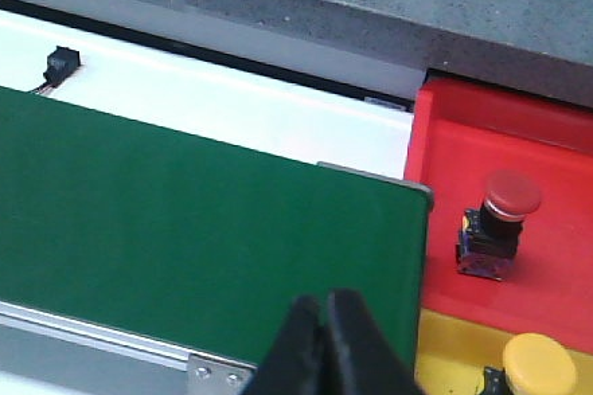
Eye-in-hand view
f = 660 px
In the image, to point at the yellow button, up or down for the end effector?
Down
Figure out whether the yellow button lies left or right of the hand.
Right
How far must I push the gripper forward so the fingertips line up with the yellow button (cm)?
~18.0 cm
